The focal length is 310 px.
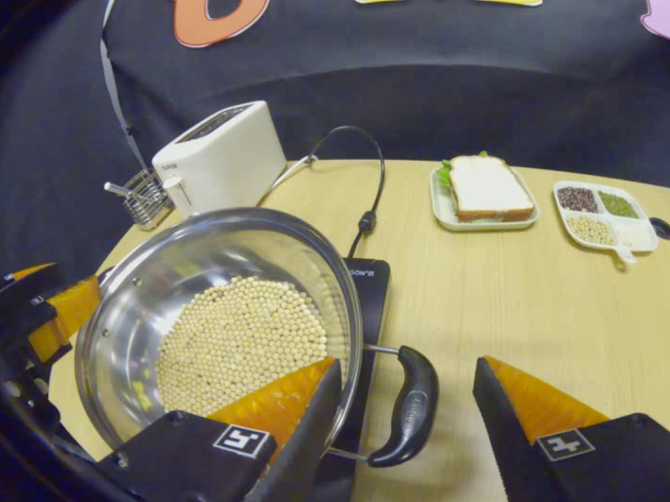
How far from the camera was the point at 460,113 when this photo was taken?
0.518m

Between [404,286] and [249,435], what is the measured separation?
0.941 ft

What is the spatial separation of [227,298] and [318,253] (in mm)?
125

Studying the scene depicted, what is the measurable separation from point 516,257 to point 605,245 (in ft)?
0.437

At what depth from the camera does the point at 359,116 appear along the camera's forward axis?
588 millimetres

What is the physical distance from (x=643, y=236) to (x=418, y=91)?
1.653 feet

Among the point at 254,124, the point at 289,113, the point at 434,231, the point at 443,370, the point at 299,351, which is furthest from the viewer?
the point at 289,113

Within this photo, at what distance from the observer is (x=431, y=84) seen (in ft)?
1.606

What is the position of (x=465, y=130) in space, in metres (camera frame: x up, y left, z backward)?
(0.285, -0.255, -0.542)

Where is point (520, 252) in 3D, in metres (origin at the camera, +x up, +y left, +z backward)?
(-0.003, -0.230, -0.332)

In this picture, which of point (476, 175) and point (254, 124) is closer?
point (476, 175)

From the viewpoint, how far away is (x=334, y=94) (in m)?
0.562

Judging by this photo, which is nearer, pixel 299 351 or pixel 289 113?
pixel 299 351

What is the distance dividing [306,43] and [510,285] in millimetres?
615

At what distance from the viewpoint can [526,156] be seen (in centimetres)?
53.4

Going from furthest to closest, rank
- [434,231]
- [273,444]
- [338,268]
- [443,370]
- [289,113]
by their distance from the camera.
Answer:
[289,113] → [434,231] → [443,370] → [338,268] → [273,444]

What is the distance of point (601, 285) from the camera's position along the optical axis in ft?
0.851

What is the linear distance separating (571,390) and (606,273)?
0.610 ft

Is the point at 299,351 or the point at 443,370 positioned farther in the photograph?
the point at 443,370

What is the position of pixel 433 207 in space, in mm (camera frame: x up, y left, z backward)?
(69, -134, -400)

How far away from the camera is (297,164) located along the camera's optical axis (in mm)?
577

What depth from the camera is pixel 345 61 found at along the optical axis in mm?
500

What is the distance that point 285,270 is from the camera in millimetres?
276
